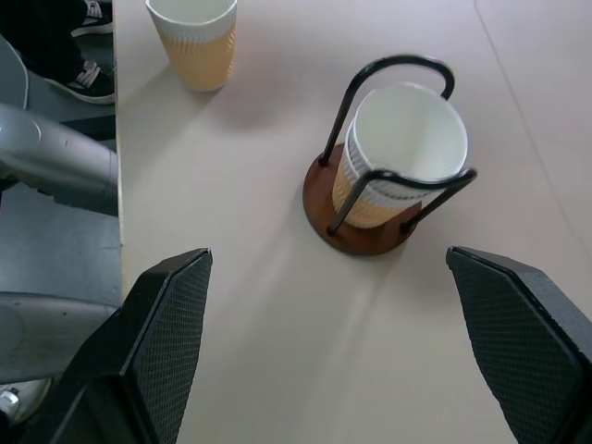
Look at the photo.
How much is the distance from the surface at [55, 311] to the surface at [397, 93]? Reply in plain English.

roughly 44.9 centimeters

How much is the distance from the surface at [58, 237] to the surface at [561, 376]? Reply in plain English.

roughly 110.9 centimeters

How much is the distance from the surface at [342, 315] to the surface at [249, 265]? Reply in plain English.

roughly 8.6 centimeters

Distance of the surface at [342, 315] from the lens? Reply in plain English.

I'd estimate 29.7 centimeters.

Which one is less deep in the scene, the surface at [217, 344] or the surface at [58, 237]? Reply in plain English.

The surface at [217, 344] is closest.

Say which is more distant from the camera: the surface at [561, 376] or the surface at [397, 93]. Reply in plain English.

The surface at [397, 93] is more distant.

Report the depth value at the surface at [55, 311]. Reply in plain English.

I'd estimate 43.6 centimeters.

